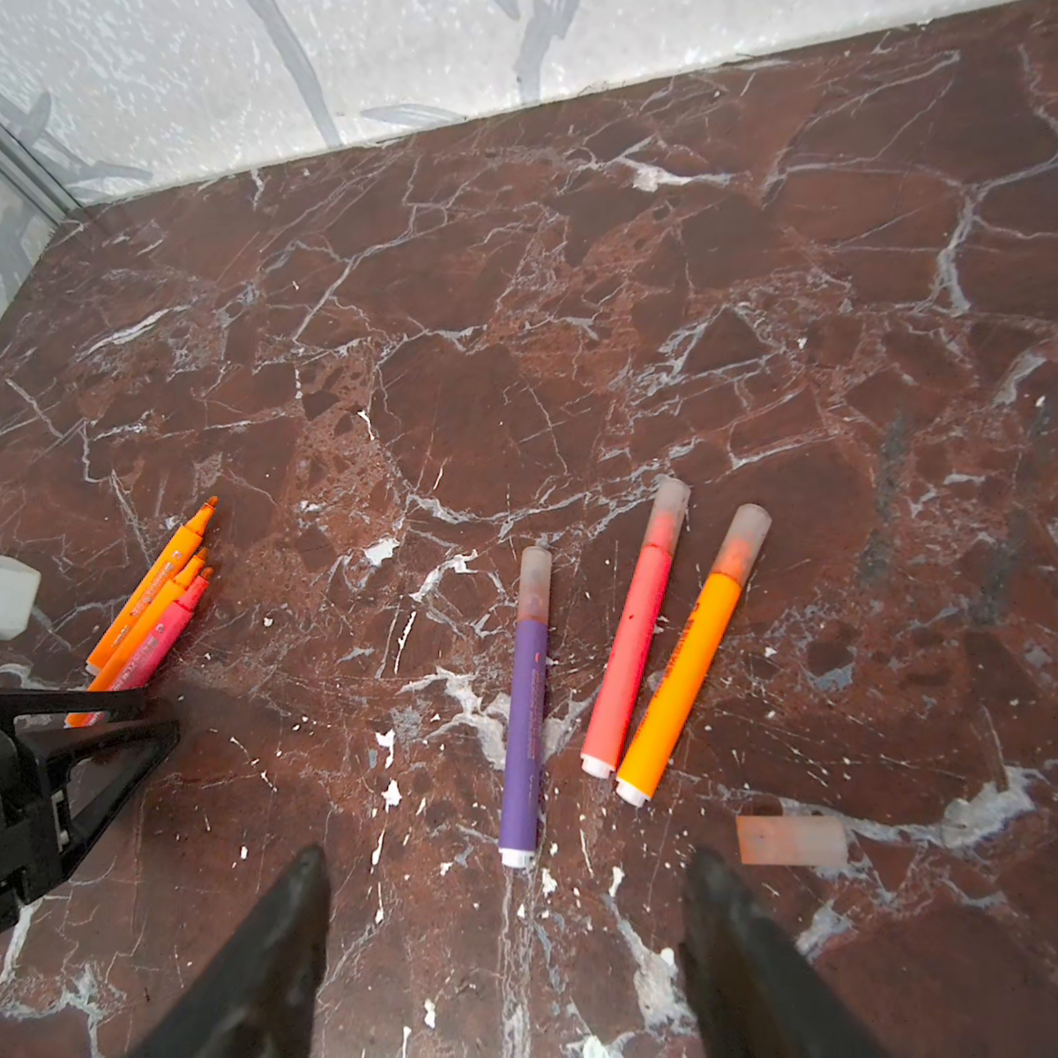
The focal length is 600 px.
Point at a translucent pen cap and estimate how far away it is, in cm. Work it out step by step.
Pixel: (670, 490)
Opposite edges: (659, 547), (676, 478)
Span in pixels = √((676 - 659)² + (547 - 478)²) = 71 px
Physical span ≈ 3.4 cm
Depth = focal length · physical span / span in pixels = 600 · 3.4 / 71 = 28.7 cm
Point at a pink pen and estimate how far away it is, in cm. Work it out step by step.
Pixel: (605, 736)
Opposite edges: (595, 776), (675, 479)
Span in pixels = √((675 - 595)² + (776 - 479)²) = 308 px
Physical span ≈ 13.4 cm
Depth = focal length · physical span / span in pixels = 600 · 13.4 / 308 = 26.1 cm
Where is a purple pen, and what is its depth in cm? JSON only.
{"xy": [517, 839], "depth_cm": 24.5}
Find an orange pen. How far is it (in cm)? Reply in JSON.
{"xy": [188, 538], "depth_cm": 38.3}
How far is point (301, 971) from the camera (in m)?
0.079
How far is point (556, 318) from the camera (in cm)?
37.5
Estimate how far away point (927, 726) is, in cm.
22.8
